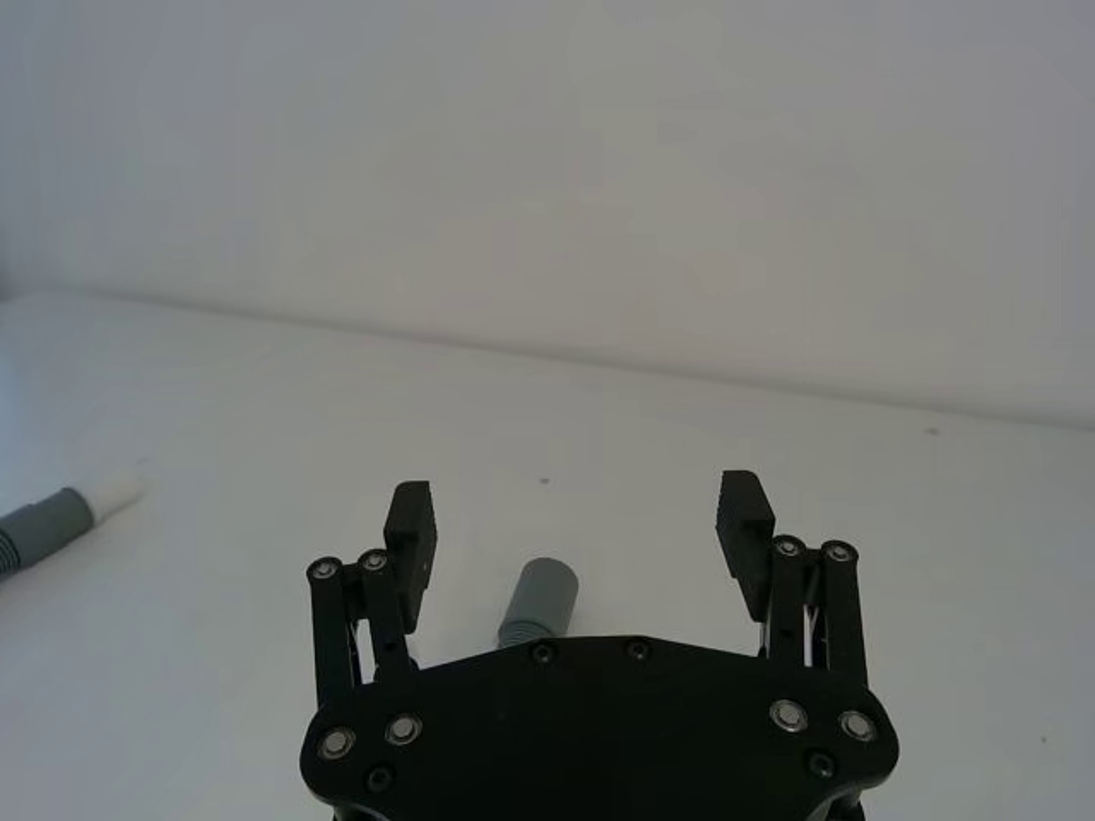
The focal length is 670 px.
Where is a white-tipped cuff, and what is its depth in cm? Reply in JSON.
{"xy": [77, 515], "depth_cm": 34.6}
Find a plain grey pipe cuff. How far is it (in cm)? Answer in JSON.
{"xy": [539, 599], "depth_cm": 28.3}
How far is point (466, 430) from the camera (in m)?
0.426
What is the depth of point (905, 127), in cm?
36.1
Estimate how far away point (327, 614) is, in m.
0.138
